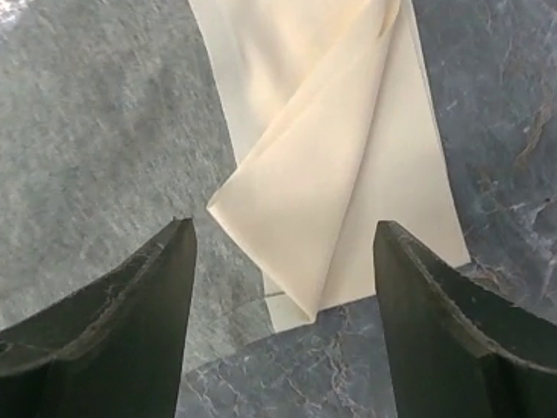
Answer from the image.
Between the point at (434, 380) and the point at (195, 353), the more distant from the lens is the point at (195, 353).
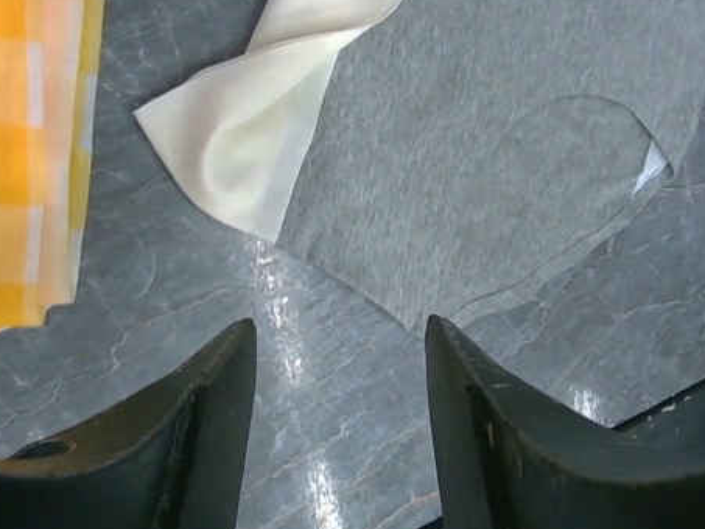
Between the point at (81, 193) and the point at (394, 296), the more distant from the lens is the point at (394, 296).
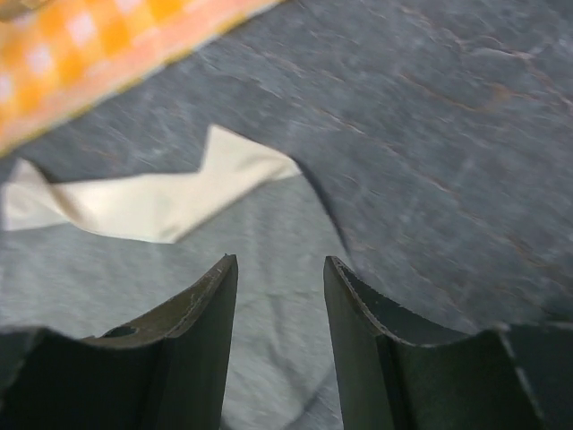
Between the point at (182, 341) and the point at (21, 259), the more distant from the lens is the point at (21, 259).
